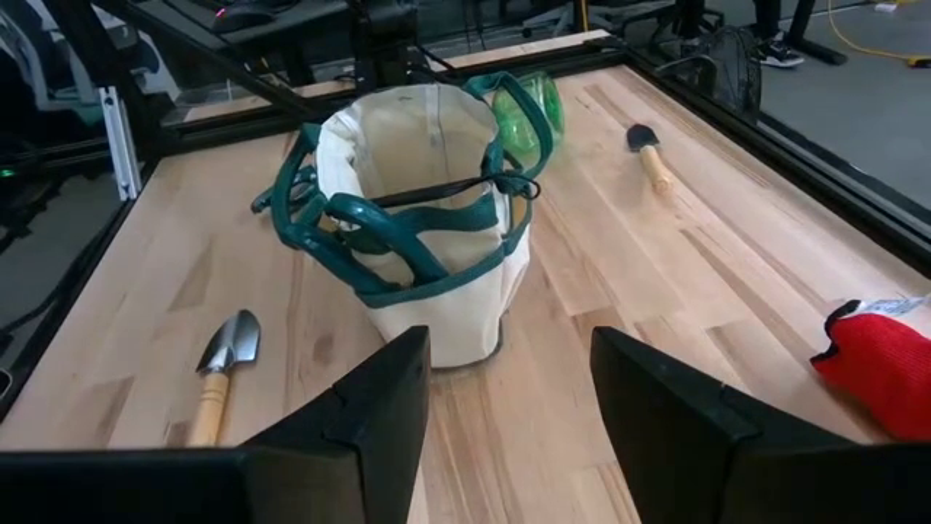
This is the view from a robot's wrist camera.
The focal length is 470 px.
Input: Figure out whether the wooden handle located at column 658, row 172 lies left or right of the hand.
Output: right
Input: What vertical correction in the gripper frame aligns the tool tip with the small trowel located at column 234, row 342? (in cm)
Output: down 14.5cm
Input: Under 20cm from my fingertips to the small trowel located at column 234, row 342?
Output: no
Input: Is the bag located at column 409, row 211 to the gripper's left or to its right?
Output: left
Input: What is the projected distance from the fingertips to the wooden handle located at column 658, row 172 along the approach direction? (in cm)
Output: approximately 40.5cm
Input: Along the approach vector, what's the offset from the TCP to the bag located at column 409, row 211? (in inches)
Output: approximately 5.9in
